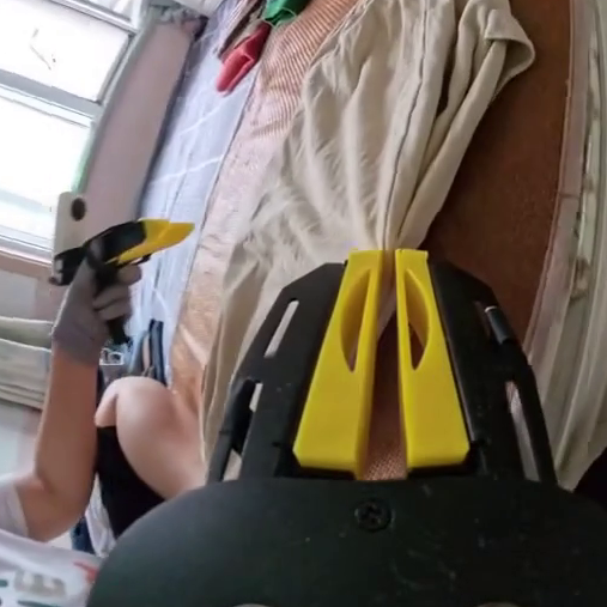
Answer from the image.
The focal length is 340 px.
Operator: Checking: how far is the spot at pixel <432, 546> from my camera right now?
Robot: 4.2 cm.
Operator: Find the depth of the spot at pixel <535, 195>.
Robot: 15.4 cm.
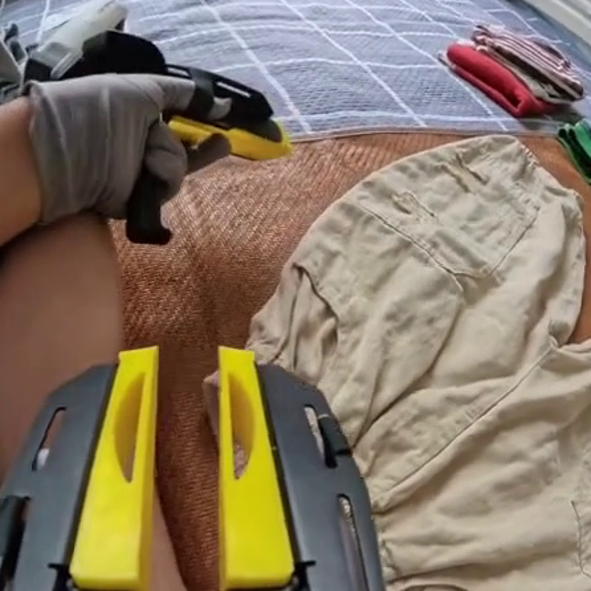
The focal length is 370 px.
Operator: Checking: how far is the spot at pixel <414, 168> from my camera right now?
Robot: 46.1 cm.
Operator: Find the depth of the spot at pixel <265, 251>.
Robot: 35.5 cm.
